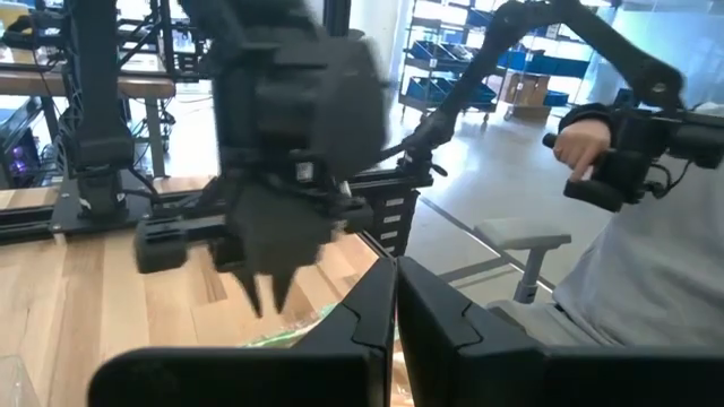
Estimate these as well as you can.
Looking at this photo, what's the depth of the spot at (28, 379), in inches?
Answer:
13 inches
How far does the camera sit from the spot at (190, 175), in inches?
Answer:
29 inches
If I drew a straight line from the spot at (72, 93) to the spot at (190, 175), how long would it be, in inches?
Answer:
12 inches
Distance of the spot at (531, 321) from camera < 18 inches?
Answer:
No
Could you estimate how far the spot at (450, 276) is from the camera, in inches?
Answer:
75 inches
